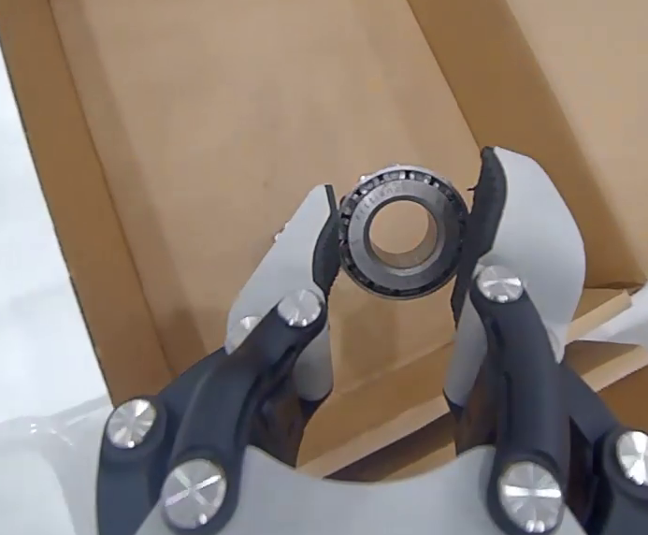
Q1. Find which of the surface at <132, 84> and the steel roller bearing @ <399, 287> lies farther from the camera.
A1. the surface at <132, 84>

